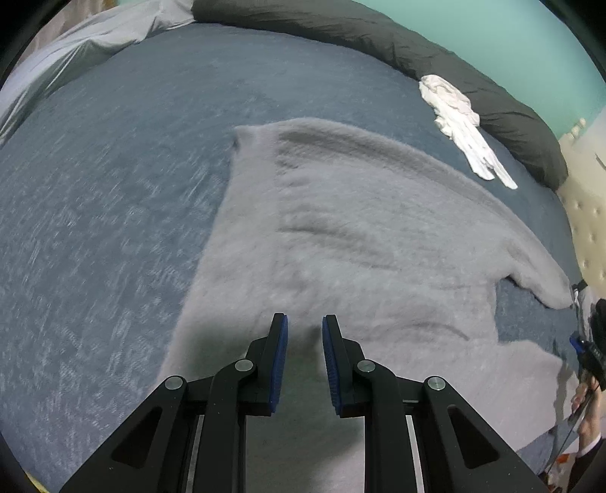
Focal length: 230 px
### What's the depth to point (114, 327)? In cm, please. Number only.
11.8

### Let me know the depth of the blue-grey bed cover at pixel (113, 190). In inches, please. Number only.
6.2

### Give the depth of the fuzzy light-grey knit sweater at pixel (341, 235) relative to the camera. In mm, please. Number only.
179

